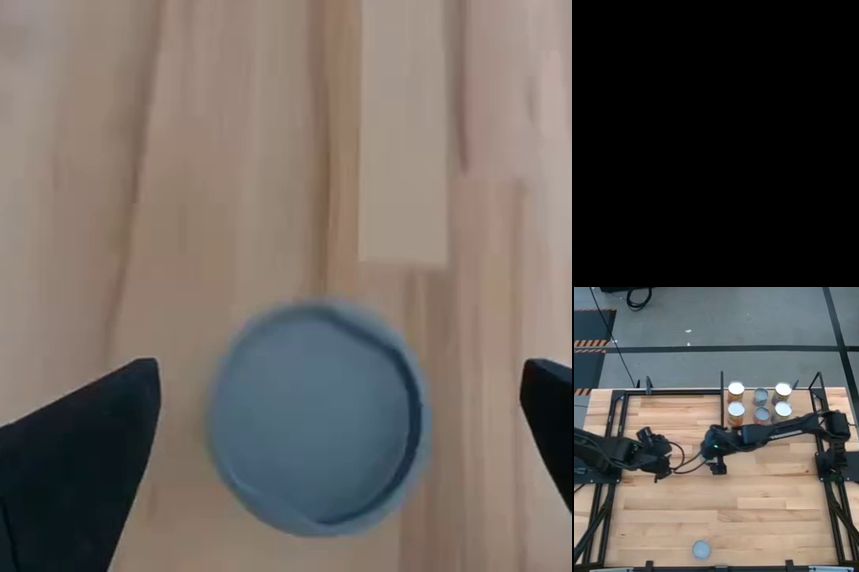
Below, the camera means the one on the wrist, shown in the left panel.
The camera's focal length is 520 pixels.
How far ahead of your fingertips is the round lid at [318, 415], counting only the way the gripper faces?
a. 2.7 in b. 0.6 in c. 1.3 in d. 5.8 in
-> c.
